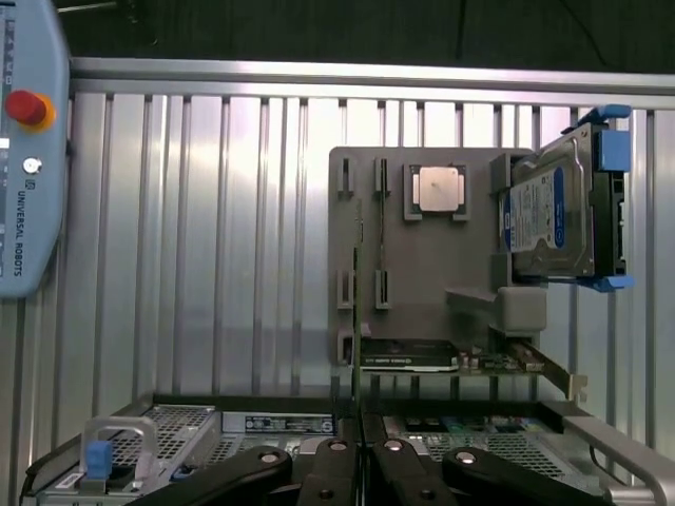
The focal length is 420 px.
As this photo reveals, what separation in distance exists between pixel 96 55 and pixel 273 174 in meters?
1.21

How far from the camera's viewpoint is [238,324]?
414 mm

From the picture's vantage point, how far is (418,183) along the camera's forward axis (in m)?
0.40

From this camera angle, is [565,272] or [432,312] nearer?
[565,272]

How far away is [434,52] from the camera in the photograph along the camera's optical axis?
129.1 centimetres

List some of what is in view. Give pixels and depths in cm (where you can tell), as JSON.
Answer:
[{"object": "CPU", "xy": [437, 189], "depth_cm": 40.0}, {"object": "ram", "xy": [357, 316]}, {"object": "ribbed metal table", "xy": [210, 231], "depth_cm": 41.7}, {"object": "blue-labelled hard drive", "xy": [553, 210], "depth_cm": 30.9}, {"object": "holder", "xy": [464, 263], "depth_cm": 41.1}, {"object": "card", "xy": [411, 356], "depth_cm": 33.5}]

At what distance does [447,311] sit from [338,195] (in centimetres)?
15.8

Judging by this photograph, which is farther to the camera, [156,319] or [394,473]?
[156,319]

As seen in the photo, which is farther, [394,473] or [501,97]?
[501,97]

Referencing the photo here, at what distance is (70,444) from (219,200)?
0.24 metres

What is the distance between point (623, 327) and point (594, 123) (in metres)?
0.25

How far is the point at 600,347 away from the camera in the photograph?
418 mm

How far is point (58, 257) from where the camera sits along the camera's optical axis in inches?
16.32

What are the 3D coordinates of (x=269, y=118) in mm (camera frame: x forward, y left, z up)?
(424, 69, 143)

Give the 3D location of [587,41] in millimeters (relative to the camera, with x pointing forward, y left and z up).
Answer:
(1315, -805, 693)

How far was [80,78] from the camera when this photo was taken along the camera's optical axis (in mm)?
424

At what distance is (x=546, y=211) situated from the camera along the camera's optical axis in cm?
31.7

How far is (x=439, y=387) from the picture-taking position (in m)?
0.41
